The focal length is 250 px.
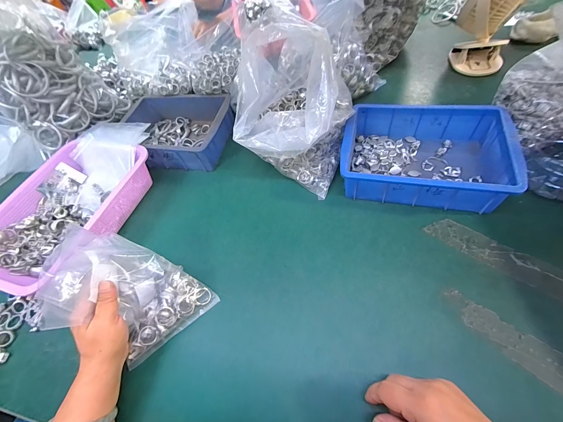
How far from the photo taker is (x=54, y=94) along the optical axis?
524 millimetres

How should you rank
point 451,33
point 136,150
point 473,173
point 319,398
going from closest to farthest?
point 319,398, point 473,173, point 136,150, point 451,33

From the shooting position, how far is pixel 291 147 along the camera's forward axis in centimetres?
38.2

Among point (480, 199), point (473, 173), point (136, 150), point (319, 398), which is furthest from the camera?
point (136, 150)

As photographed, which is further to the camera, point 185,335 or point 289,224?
point 289,224

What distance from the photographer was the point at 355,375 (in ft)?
1.01

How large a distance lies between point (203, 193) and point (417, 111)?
427 mm

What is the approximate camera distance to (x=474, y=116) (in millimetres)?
426

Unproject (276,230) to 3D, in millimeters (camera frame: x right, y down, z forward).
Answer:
(-9, 34, 440)

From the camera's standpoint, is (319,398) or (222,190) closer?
(319,398)

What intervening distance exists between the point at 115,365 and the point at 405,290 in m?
0.39

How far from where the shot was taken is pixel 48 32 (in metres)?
0.53

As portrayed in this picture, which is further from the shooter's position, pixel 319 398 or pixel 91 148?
pixel 91 148

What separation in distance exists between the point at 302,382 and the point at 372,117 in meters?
0.45

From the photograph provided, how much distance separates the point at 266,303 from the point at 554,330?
362 millimetres

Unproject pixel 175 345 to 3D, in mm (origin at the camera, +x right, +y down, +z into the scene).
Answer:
(-150, 191, 358)

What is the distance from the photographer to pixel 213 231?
457mm

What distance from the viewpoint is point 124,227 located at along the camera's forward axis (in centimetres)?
49.0

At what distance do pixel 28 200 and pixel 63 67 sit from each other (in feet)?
0.94

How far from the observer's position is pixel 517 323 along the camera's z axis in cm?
30.9

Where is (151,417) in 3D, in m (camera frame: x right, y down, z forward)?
(-0.161, 0.258, 0.314)

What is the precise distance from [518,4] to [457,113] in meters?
0.27

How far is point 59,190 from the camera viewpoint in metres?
0.52
